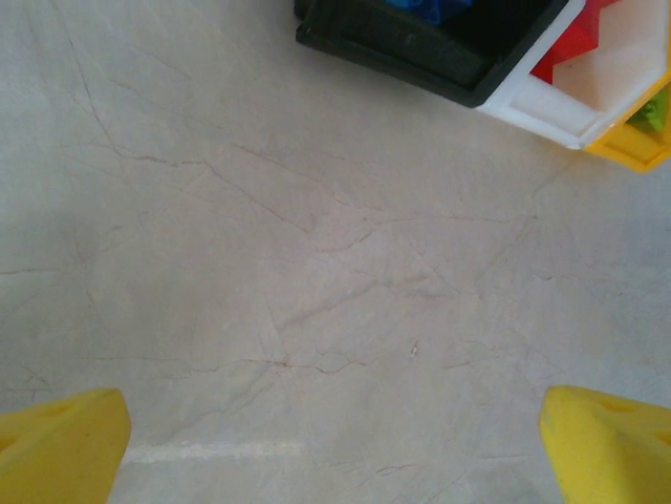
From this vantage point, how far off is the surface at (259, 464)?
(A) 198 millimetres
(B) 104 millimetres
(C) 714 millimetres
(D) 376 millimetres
A
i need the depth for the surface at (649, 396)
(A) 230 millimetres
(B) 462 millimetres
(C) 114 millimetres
B
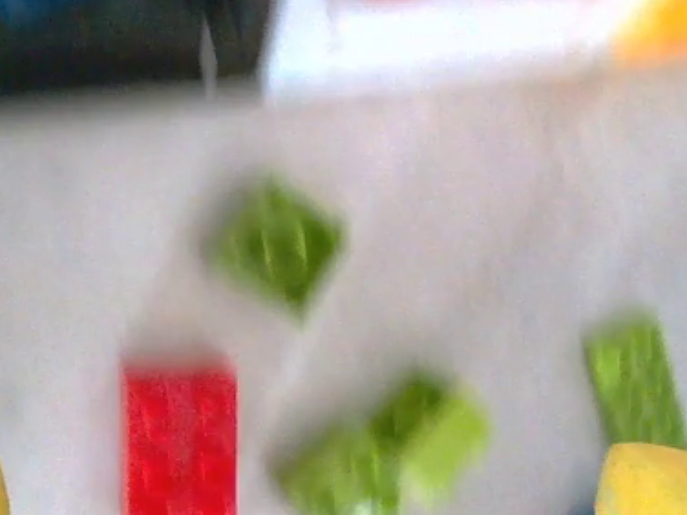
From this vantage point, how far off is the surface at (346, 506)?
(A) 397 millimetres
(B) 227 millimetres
B
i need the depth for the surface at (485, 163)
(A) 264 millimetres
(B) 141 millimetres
A
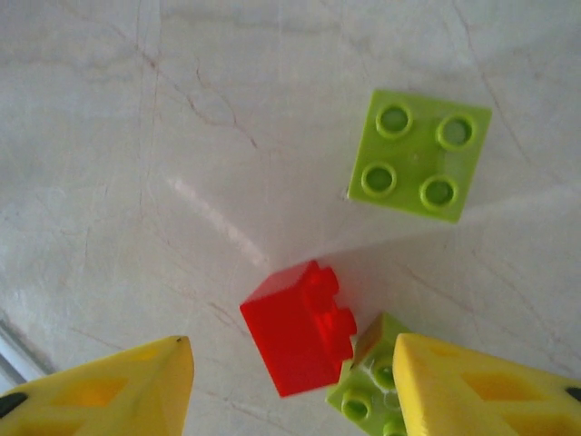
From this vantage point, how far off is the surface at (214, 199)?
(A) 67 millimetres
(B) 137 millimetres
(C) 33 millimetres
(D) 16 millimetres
B
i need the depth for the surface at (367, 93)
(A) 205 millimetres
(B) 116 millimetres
B
